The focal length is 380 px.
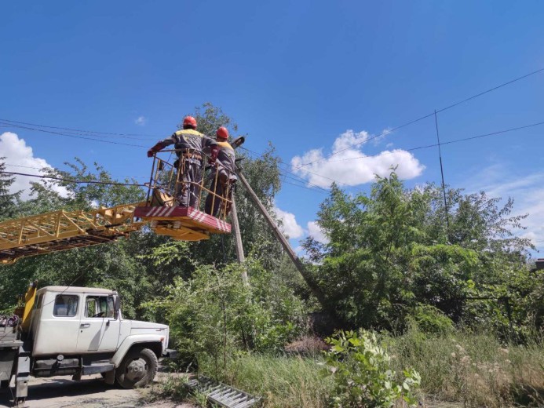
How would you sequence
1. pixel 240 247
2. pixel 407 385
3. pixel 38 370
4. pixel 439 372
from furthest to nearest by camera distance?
pixel 240 247 → pixel 38 370 → pixel 439 372 → pixel 407 385

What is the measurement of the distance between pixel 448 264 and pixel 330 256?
3.60 metres

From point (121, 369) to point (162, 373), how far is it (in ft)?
7.56

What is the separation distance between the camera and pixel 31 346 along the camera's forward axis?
8617mm

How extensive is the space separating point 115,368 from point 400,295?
801 centimetres

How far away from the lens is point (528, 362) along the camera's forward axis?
19.5 ft

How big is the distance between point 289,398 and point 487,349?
385 cm

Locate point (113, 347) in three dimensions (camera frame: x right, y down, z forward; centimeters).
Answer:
(-396, 358, 953)

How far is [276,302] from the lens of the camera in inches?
478

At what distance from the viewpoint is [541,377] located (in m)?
5.47

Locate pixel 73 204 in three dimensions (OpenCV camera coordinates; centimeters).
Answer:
(-892, 2, 1712)

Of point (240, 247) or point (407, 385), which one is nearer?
point (407, 385)

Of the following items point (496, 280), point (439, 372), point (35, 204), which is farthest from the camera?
point (35, 204)

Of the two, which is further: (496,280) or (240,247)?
(240,247)

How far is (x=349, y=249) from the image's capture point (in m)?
12.5

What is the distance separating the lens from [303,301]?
12914 millimetres

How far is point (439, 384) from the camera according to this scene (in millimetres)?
6316

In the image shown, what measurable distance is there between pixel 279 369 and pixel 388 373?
2874mm

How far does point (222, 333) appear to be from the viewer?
7.69m

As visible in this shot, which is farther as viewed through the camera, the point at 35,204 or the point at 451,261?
the point at 35,204

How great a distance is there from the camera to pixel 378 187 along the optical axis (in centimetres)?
1165

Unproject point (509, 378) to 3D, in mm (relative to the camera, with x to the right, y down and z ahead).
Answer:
(3518, 2584, 5641)

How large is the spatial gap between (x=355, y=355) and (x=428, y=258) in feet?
23.3
